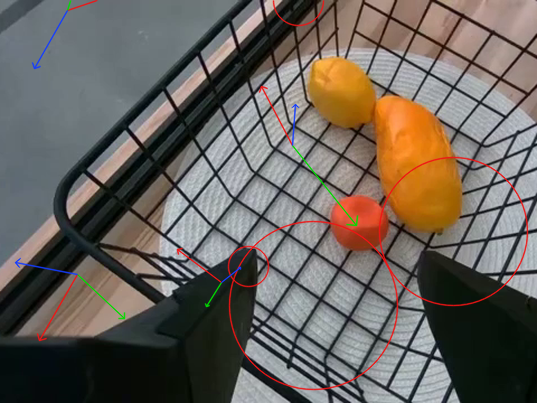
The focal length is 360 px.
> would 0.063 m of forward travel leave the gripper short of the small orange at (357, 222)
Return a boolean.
True
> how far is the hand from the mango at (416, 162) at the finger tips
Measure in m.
0.172 m
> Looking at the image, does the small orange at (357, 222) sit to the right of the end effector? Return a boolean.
True
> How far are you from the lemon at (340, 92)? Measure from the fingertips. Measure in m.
0.220 m
